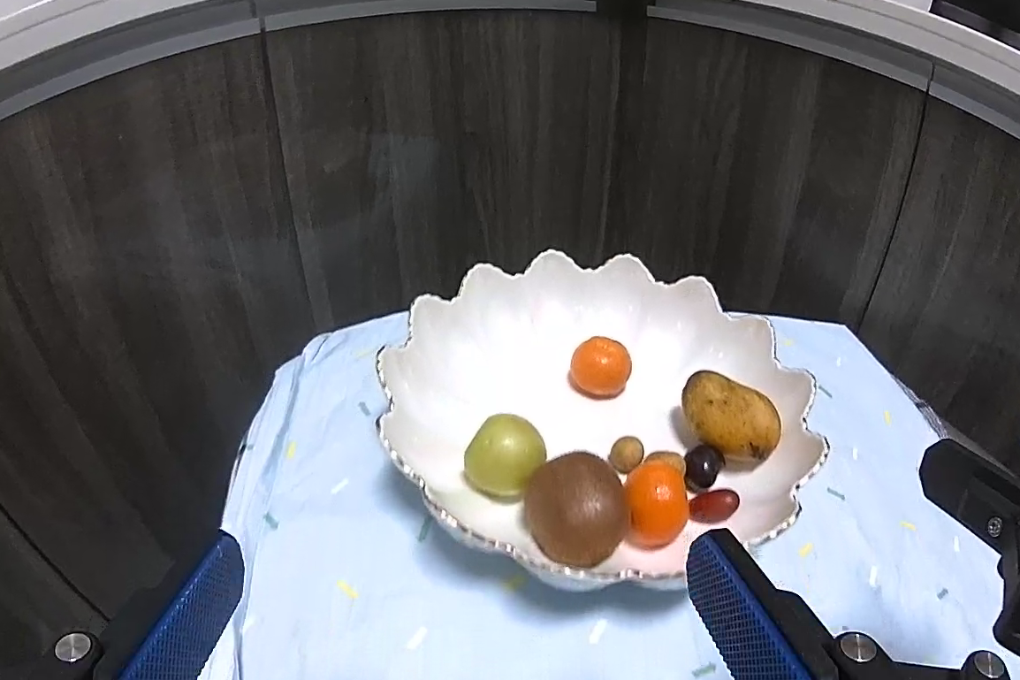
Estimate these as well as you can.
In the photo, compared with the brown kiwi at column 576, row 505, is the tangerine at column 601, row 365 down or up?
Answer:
Up
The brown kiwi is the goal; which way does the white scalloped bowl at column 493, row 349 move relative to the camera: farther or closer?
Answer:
Closer
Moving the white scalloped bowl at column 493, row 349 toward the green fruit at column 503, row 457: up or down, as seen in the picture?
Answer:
Down
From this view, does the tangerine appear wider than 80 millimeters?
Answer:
No
